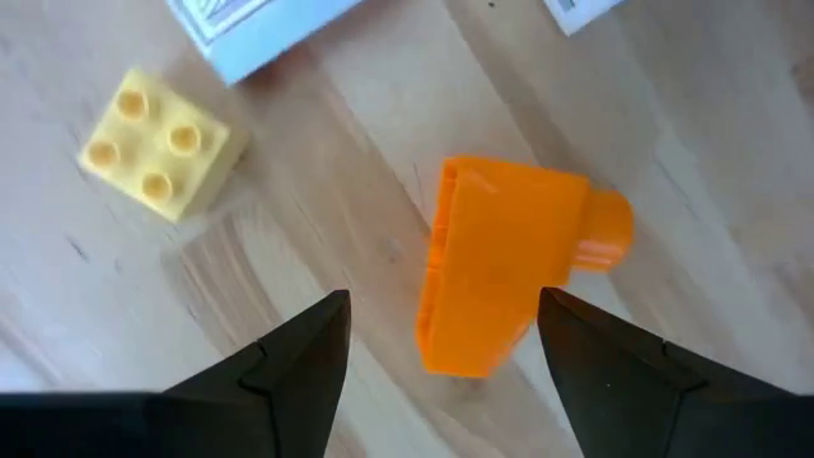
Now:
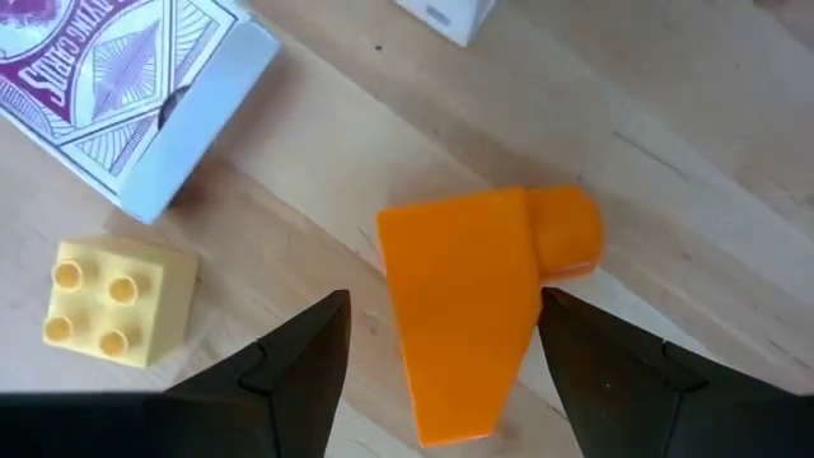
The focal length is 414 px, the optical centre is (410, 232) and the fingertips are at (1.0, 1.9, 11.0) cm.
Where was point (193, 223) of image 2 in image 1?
[261, 101]
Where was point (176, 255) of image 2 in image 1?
[234, 124]
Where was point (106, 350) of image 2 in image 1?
[146, 191]
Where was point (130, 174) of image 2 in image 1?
[227, 30]
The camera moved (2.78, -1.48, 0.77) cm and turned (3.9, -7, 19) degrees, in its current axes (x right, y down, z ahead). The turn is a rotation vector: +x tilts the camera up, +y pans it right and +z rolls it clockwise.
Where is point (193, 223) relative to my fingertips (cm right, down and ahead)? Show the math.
Same point in image 1: (261, 101)
Lens distortion: small
Corrected for the turn = (261, 101) rotated by (-3.9, 7, -19) degrees = (289, 180)
Shift in x = 289 - 193 = 96 px
Pixels from centre = 289 - 410 = -121 px
Depth = (focal length × move right - pixels from centre × move ahead) / shift = (414 × 2.78 - (-121) × 0.77) / 96 = (1150.92 - (-93.17)) / 96 = 1244.09 / 96 = 13.0 cm
Right of the camera = (x - centre x) × depth / focal length = (193 - 410) × 13.0 / 414 = -6.8 cm
Down from the camera = (y - centre y) × depth / focal length = (223 - 232) × 13.0 / 414 = -0.3 cm
Offset = (right, down, depth) - fingertips = (-6.8, -0.3, 13.0) - (1.0, 1.9, 11.0) = (-7.8, -2.2, 2.0) cm
Is that point where the fingertips would close? no
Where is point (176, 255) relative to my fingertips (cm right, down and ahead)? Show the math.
Same point in image 1: (234, 124)
Lens distortion: small
Corrected for the turn = (234, 124) rotated by (-3.9, 7, -19) degrees = (273, 209)
Shift in x = 273 - 176 = 97 px
Pixels from centre = 273 - 410 = -137 px
Depth = (focal length × move right - pixels from centre × move ahead) / shift = (414 × 2.78 - (-137) × 0.77) / 97 = (1150.92 - (-105.49)) / 97 = 1256.41 / 97 = 13.0 cm
Right of the camera = (x - centre x) × depth / focal length = (176 - 410) × 13.0 / 414 = -7.3 cm
Down from the camera = (y - centre y) × depth / focal length = (255 - 232) × 13.0 / 414 = 0.7 cm
Offset = (right, down, depth) - fingertips = (-7.3, 0.7, 13.0) - (1.0, 1.9, 11.0) = (-8.3, -1.2, 2.0) cm
Is that point where the fingertips would close? no
